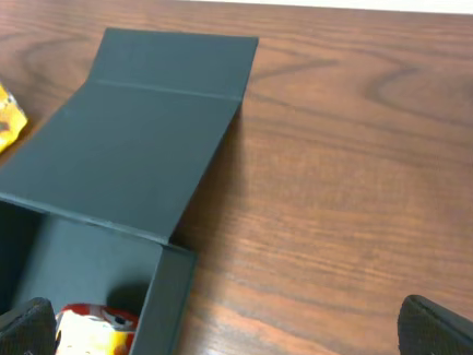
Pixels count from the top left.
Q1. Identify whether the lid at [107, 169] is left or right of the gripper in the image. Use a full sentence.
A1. The side of the gripper that the lid is on is the left.

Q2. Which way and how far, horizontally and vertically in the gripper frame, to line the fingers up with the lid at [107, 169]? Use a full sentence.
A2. To center the lid at [107, 169] on the tool axis, the gripper moves 10.7 cm left and 4.4 cm down.

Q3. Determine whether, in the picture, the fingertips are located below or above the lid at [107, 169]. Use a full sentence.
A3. In the picture, the fingertips are below the lid at [107, 169].

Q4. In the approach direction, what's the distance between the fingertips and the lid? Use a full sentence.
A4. Only counting the approach direction, the lid is forward of the fingertip plane by 23.6 cm.

